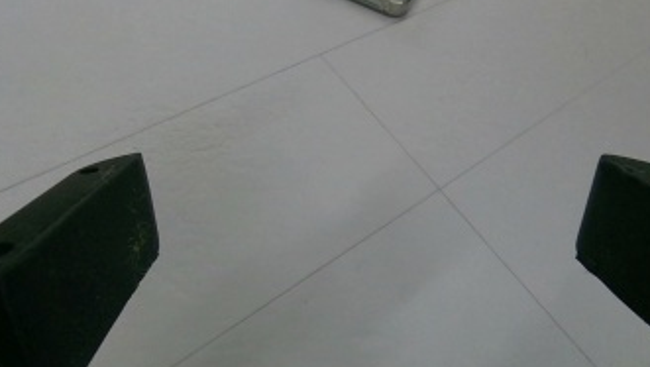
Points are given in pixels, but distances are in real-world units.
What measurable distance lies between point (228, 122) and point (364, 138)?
0.061 m

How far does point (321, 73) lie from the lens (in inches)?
8.42

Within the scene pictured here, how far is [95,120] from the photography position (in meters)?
0.186

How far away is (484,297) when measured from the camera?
6.55 inches

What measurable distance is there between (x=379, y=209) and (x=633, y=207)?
11.1 centimetres

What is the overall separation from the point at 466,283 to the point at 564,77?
0.140 meters

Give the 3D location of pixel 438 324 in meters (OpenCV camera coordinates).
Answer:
(0.044, 0.054, 0.159)

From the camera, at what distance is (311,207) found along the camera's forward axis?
177mm

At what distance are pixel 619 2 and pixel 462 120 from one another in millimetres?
163

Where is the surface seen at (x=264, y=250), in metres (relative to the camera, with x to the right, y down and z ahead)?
(-0.024, 0.026, 0.166)

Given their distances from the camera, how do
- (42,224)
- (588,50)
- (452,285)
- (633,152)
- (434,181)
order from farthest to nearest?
1. (588,50)
2. (633,152)
3. (434,181)
4. (452,285)
5. (42,224)

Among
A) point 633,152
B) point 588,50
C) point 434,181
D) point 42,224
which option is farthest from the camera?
point 588,50

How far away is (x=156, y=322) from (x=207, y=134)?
8.1cm

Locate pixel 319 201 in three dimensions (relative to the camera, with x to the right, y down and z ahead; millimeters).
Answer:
(-2, 8, 179)

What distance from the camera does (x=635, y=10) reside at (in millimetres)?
271

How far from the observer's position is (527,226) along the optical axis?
0.185 meters

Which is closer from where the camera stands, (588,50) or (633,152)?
(633,152)

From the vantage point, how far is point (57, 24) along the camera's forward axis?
20.9cm

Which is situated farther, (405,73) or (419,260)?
(405,73)

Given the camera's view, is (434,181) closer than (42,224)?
No

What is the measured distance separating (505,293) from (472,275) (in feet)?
0.049

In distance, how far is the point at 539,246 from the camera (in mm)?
180

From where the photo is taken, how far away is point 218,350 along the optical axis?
0.146 meters
